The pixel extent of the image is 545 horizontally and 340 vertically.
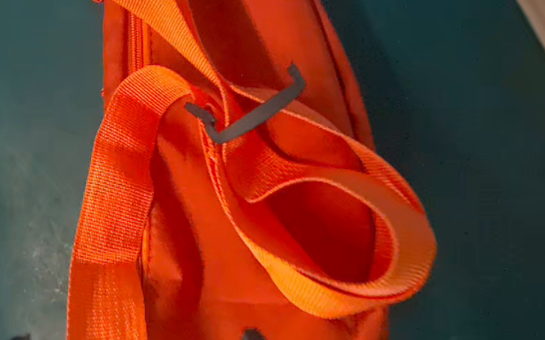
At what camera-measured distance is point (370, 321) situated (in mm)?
224

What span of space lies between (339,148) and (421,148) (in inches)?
3.94

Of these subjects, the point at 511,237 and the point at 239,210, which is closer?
the point at 239,210

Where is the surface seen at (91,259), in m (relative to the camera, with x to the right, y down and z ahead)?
(-0.083, 0.039, 0.209)

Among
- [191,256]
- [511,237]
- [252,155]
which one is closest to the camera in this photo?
[252,155]

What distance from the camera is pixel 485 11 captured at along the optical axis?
295mm

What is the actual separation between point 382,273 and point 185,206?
0.306ft

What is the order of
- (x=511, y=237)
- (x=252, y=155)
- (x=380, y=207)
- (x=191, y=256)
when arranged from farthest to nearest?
(x=511, y=237)
(x=191, y=256)
(x=252, y=155)
(x=380, y=207)

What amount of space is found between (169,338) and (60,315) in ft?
0.381

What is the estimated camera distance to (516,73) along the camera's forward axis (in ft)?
0.959

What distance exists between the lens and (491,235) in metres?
0.286

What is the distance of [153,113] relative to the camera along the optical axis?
224mm

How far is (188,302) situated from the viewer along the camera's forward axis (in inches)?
8.89

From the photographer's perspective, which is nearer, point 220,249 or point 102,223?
point 102,223

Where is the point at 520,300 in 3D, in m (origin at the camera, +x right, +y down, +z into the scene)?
(0.110, 0.055, 0.284)

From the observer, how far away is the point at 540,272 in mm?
285

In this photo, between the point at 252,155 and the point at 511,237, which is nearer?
the point at 252,155

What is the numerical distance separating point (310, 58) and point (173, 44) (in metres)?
0.062

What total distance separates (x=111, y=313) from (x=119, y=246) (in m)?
0.028

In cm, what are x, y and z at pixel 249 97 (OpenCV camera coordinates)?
(-1.0, -2.7, 19.3)

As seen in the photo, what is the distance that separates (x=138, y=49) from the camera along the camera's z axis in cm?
22.6

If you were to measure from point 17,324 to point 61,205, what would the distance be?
7.6 cm

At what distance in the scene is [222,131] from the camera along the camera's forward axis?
0.196 metres
